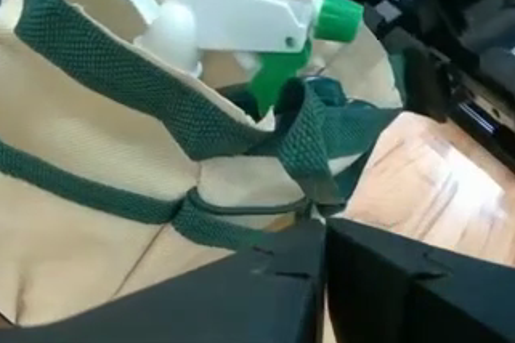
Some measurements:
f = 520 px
> Figure out the three-component gripper-frame offset to the green-and-white spray bottle near [227, 13].
A: 0.028 metres left / 0.040 metres down / 0.087 metres forward B: 0.028 metres left / 0.040 metres up / 0.087 metres forward C: 0.028 metres right / 0.040 metres down / 0.087 metres forward D: 0.028 metres right / 0.040 metres up / 0.087 metres forward
B
